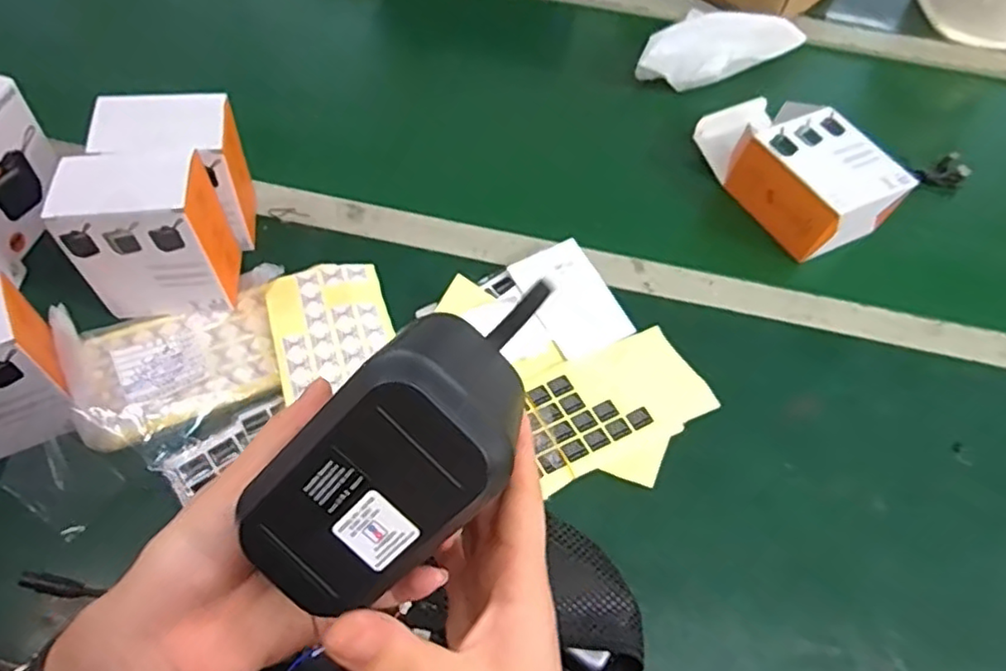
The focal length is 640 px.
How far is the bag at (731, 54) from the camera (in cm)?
70.6
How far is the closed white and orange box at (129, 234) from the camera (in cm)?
48.3
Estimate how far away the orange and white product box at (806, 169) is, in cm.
61.1
